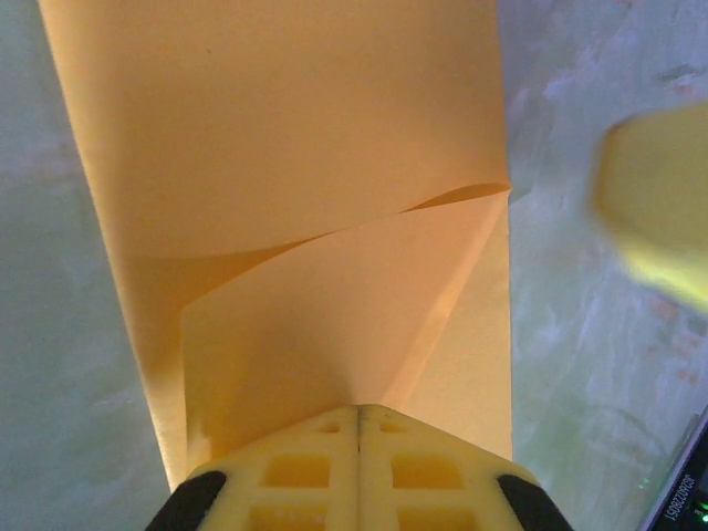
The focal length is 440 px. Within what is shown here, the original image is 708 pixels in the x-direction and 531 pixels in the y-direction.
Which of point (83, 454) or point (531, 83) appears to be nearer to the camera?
point (83, 454)

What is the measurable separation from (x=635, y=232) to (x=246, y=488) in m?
0.07

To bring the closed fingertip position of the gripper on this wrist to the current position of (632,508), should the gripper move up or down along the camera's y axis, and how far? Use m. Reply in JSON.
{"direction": "down", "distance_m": 0.106}

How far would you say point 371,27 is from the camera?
3.34 inches

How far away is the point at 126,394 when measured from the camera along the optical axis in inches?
2.57

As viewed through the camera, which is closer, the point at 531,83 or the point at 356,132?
the point at 356,132

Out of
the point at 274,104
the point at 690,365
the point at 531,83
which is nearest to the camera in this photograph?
the point at 274,104

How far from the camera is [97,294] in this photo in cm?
6.1

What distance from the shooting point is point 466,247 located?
0.368 ft

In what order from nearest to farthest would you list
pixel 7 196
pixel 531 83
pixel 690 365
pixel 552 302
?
pixel 7 196
pixel 531 83
pixel 552 302
pixel 690 365

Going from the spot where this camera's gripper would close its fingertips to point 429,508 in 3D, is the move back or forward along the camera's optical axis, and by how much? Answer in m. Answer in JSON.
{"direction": "back", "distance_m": 0.037}

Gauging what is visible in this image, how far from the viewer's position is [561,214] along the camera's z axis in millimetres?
144

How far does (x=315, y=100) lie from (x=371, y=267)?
35 millimetres

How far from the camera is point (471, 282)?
0.381 feet

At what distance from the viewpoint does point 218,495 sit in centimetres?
5.9

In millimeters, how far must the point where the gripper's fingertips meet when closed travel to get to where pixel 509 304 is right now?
60

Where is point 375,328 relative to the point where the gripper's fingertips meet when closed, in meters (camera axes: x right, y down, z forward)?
(0.004, -0.016, 0.000)

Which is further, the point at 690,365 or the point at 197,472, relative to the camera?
the point at 690,365

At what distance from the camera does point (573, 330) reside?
16.2cm

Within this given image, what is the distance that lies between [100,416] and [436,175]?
0.08 meters

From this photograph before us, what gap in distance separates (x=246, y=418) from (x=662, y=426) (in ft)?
0.92

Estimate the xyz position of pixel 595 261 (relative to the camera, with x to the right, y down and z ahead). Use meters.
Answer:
(0.093, -0.001, 0.166)

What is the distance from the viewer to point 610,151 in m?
0.06

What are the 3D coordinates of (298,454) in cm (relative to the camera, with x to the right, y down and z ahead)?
(-0.9, 3.1, 7.1)

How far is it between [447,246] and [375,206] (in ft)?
0.09

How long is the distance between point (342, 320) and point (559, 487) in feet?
0.46

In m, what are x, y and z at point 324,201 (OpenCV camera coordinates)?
(-0.006, -0.012, 0.083)
